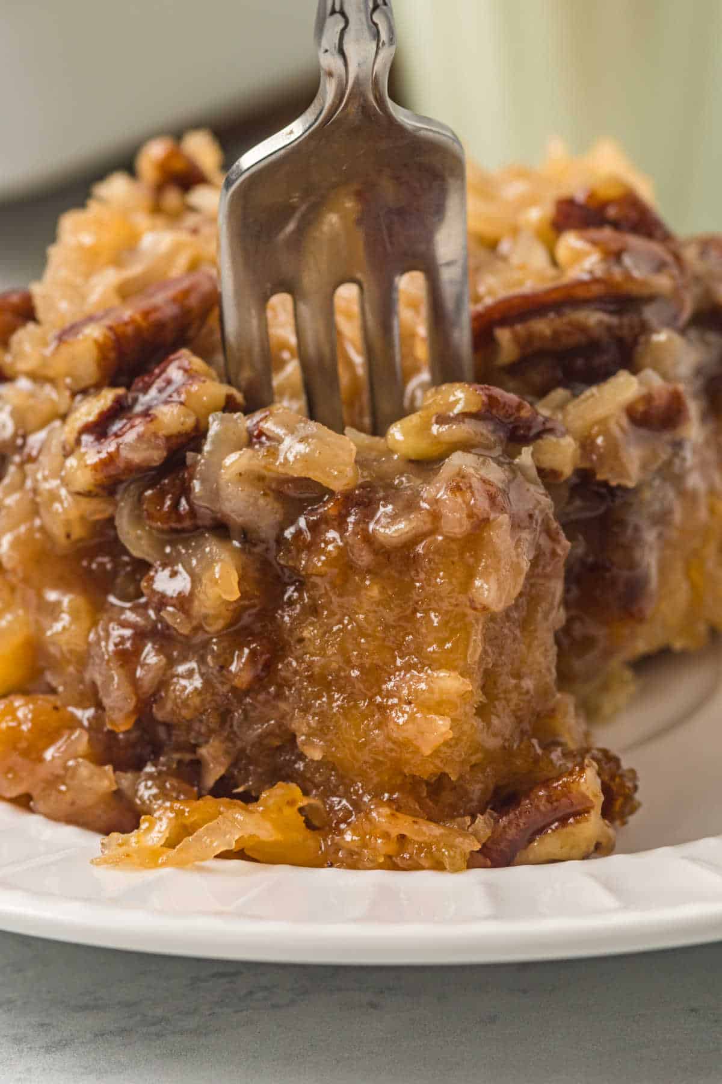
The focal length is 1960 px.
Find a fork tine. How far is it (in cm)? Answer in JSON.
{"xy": [382, 351], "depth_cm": 19.5}
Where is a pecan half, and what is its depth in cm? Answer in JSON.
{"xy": [589, 297], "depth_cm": 20.5}
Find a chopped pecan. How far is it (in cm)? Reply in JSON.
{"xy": [142, 422], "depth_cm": 18.5}
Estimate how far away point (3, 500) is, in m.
0.201
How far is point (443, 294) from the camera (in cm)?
19.3
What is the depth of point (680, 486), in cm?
21.7
